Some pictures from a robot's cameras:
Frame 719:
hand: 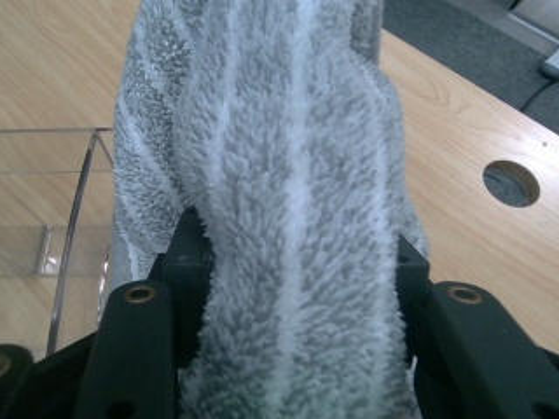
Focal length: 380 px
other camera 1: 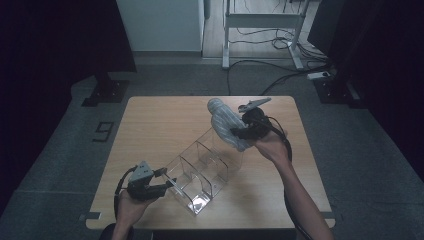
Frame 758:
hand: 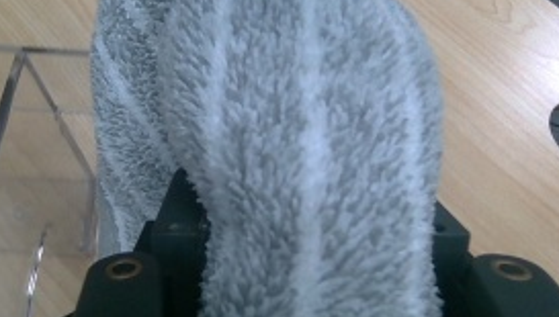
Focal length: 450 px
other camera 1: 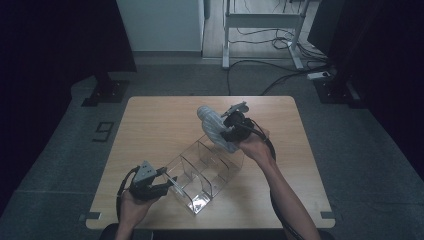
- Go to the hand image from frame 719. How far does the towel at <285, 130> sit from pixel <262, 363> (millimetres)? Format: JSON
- {"value_mm": 44}
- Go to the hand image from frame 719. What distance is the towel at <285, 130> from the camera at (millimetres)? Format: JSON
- {"value_mm": 75}
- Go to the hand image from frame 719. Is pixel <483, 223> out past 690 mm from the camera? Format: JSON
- {"value": false}
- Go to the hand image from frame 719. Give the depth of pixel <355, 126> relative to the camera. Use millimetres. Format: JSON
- {"value_mm": 77}
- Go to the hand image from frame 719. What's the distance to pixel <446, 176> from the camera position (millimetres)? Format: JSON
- {"value_mm": 359}
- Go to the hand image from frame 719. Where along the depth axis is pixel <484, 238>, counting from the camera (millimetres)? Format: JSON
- {"value_mm": 334}
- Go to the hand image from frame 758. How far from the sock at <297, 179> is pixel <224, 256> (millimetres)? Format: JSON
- {"value_mm": 18}
